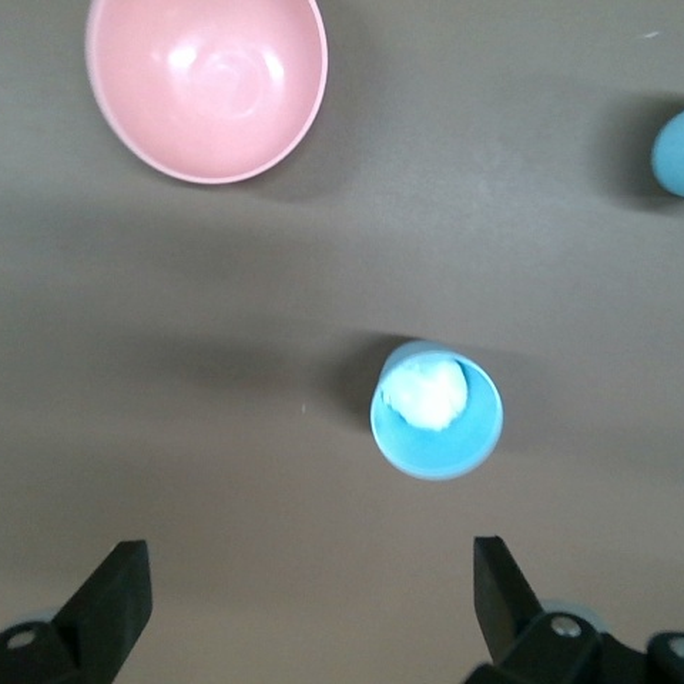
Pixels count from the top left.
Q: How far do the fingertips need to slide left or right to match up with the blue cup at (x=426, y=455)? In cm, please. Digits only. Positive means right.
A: +6.2
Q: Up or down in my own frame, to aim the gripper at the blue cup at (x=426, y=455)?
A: down
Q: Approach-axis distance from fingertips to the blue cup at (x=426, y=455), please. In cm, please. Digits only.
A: 18.9
